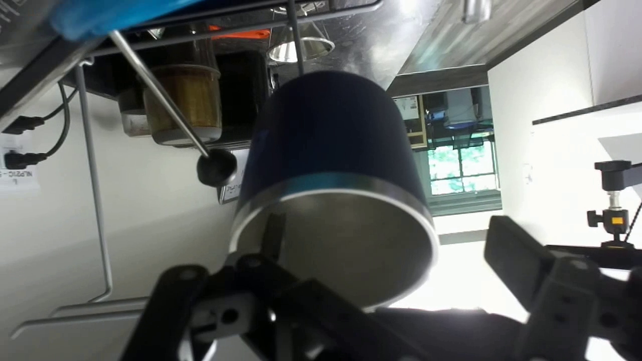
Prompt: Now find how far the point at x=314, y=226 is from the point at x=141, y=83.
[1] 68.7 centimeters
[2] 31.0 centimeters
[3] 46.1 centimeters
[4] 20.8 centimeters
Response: 3

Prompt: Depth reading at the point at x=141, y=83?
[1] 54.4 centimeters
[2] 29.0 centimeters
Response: 1

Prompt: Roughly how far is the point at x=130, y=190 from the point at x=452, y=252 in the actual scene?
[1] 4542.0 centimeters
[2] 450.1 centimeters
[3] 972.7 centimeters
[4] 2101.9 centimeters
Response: 2

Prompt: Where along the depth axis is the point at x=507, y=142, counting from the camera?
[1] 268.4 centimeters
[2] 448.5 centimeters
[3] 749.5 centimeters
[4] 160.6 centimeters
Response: 2

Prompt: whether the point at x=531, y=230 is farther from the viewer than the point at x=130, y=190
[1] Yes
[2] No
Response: 1

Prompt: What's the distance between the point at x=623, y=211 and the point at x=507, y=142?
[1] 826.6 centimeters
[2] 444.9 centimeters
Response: 2

